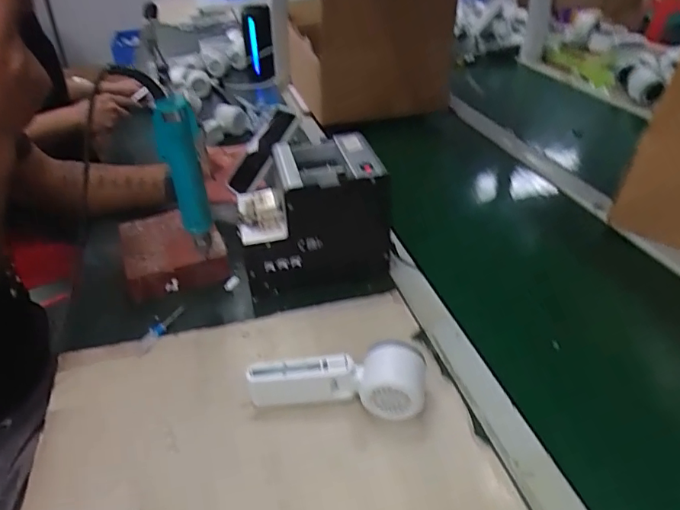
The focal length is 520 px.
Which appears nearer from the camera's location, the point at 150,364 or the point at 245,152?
the point at 150,364

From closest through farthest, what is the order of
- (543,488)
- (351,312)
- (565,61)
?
1. (543,488)
2. (351,312)
3. (565,61)

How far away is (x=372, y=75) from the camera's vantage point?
37.17 inches

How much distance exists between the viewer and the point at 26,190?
739mm

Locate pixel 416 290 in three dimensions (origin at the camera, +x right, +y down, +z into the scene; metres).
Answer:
(0.096, 0.044, 0.664)

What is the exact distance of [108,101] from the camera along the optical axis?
1.007 metres

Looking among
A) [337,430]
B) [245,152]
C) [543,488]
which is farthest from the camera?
[245,152]

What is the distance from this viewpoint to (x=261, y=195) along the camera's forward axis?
0.658 metres

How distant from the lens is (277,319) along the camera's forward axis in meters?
0.610

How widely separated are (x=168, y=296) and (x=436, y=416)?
0.363m

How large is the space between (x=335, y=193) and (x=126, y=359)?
0.299 metres

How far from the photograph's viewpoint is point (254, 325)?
0.601 m

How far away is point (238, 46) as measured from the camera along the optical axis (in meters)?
1.523

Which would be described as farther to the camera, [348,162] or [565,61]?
[565,61]

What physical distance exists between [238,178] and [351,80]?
335 mm

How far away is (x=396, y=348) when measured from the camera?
493 millimetres

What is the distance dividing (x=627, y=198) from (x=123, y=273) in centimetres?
67.2

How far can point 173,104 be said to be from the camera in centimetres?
50.1

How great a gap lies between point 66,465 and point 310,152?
450mm

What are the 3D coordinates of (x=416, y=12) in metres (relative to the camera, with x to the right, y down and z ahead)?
(0.123, -0.395, 0.857)

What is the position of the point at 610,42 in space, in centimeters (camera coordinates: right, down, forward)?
(76.3, -60.4, 153.9)

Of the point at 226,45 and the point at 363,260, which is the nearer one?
the point at 363,260

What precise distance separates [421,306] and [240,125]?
2.013 ft
